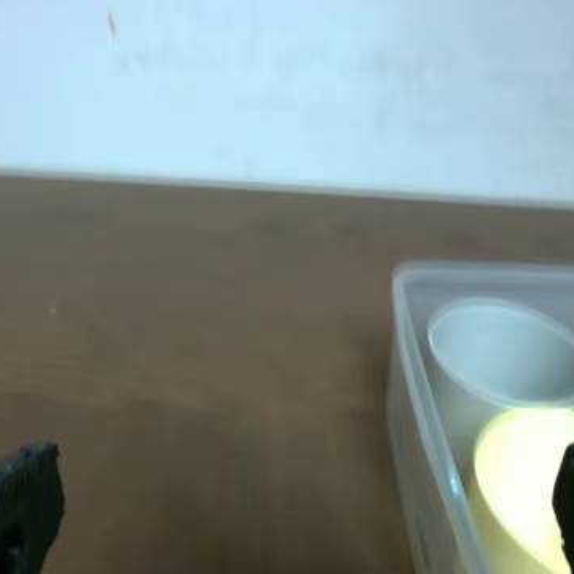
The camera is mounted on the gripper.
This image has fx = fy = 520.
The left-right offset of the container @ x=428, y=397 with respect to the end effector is 5 centimetres to the right.
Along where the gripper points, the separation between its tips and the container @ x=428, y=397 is 9 centimetres.
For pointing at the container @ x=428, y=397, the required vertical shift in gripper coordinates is down.
